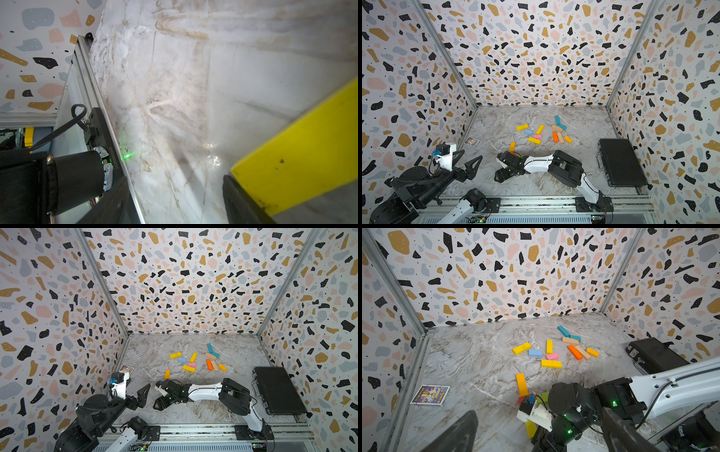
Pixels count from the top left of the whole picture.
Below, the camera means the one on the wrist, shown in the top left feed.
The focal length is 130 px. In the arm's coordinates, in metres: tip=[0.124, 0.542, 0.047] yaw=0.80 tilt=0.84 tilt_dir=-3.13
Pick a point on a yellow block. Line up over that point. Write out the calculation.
Yellow block: at (300, 147)
Where the gripper would land: (194, 173)
Offset right in the image ~ 0.071 m
Offset up in the image ~ 0.030 m
Image right, in the arm's axes = (cos(yaw), sin(yaw)) = (cos(0.80), sin(0.80)) = (0.697, 0.717)
Image up, in the arm's axes = (-sin(yaw), cos(yaw)) = (-0.717, 0.697)
Move = offset right * image right + offset up * image up = 0.071 * (0.697, 0.717) + 0.030 * (-0.717, 0.697) = (0.028, 0.072) m
New position = tip + move = (0.124, 0.542) + (0.028, 0.072) = (0.152, 0.614) m
Distance to move = sqrt(0.028**2 + 0.072**2) = 0.077 m
Lined up to begin with (within 0.02 m)? 0.077 >= 0.02, so no
